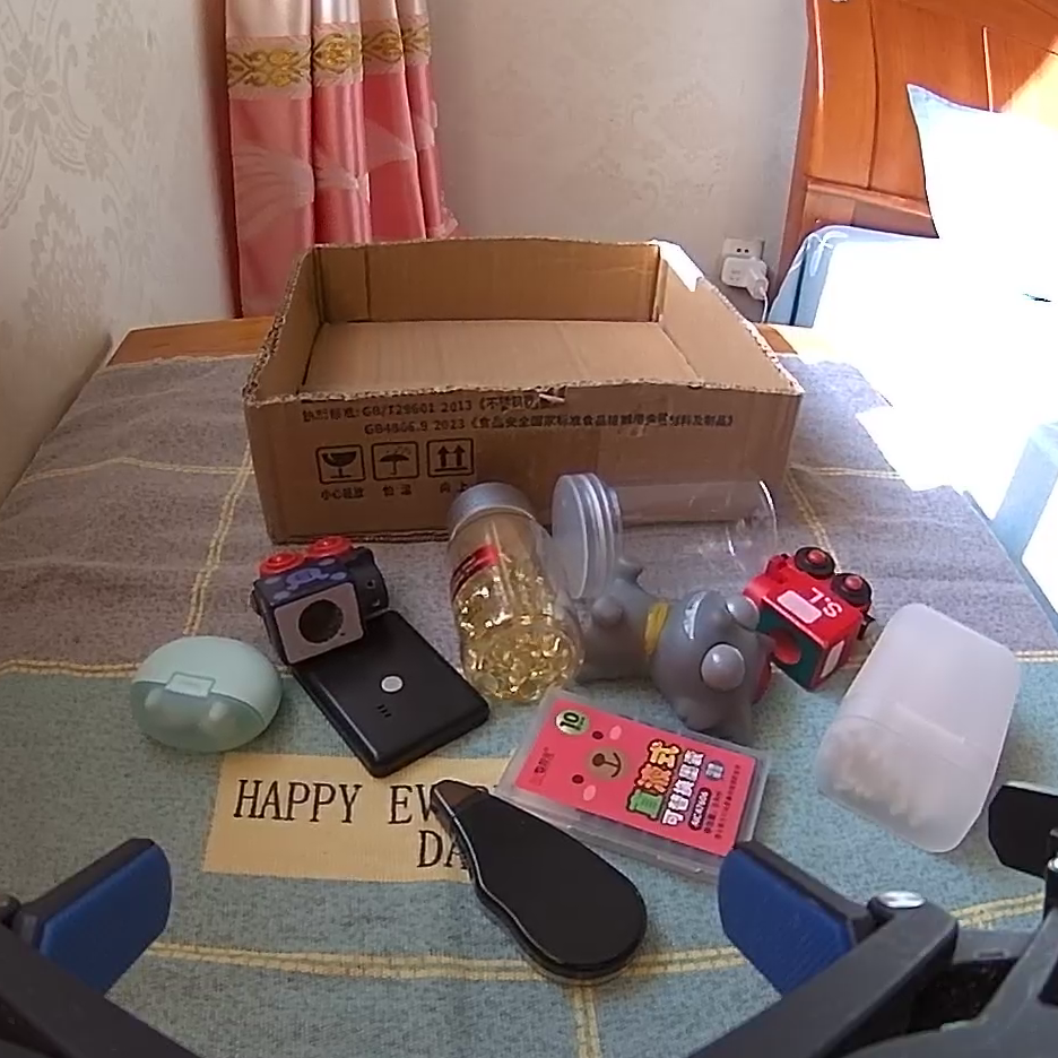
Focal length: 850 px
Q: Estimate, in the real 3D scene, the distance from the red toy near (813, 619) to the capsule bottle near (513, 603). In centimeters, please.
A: About 12.3 centimeters apart.
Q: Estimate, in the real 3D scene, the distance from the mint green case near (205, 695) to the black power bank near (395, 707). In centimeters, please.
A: About 7.0 centimeters apart.
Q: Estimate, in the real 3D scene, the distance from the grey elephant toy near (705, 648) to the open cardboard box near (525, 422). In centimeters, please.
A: About 13.0 centimeters apart.
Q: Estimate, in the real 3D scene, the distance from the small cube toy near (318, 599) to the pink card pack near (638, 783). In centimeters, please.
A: About 13.6 centimeters apart.
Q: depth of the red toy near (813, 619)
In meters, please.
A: I'd estimate 0.316 meters.
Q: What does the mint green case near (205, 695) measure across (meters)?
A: The mint green case near (205, 695): about 0.058 meters.
